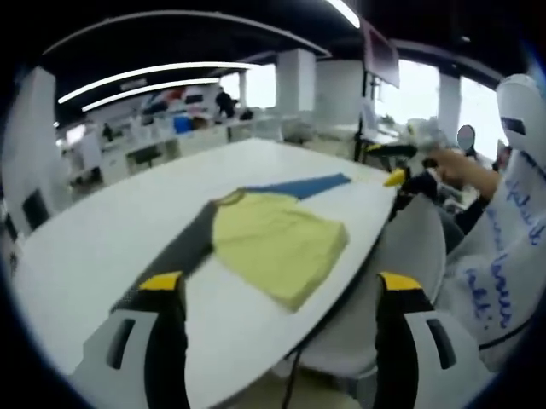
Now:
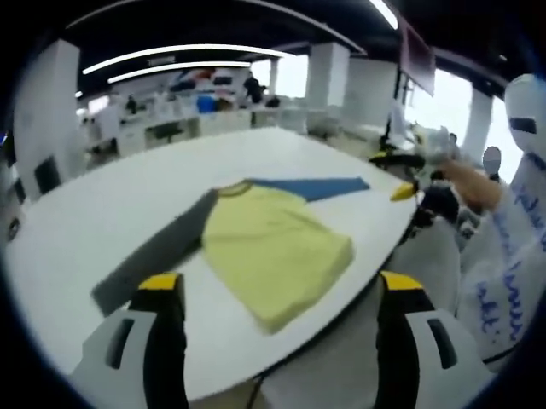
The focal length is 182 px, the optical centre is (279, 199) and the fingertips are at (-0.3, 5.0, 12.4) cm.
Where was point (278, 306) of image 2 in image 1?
[295, 286]
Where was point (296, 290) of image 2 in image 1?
[307, 272]
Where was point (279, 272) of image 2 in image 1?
[288, 259]
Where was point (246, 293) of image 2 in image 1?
[263, 282]
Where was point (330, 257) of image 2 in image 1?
[329, 242]
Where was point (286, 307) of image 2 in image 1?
[302, 285]
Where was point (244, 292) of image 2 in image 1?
[261, 281]
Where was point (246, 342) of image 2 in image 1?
[273, 323]
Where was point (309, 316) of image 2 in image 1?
[323, 290]
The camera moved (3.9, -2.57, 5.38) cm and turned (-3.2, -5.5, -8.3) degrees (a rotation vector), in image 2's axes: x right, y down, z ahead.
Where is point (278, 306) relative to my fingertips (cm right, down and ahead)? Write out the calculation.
Same point in image 1: (295, 286)
Lens distortion: too large to triangulate
Depth ≈ 25.9 cm
Right of the camera ≈ -0.1 cm
Down from the camera ≈ 17.3 cm
From the fingertips = (right, down, depth) − fingertips = (-0.1, 17.3, 25.9) − (-0.3, 5.0, 12.4) = (0.2, 12.3, 13.5) cm
Between the fingers? no
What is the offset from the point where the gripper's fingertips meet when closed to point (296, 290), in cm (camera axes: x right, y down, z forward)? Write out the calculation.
Same point in image 1: (307, 272)
Lens distortion: too large to triangulate
Depth ≈ 28.9 cm
Right of the camera ≈ 3.0 cm
Down from the camera ≈ 16.0 cm
From the fingertips = (right, down, depth) − fingertips = (3.0, 16.0, 28.9) − (-0.3, 5.0, 12.4) = (3.3, 11.0, 16.5) cm
Between the fingers? no
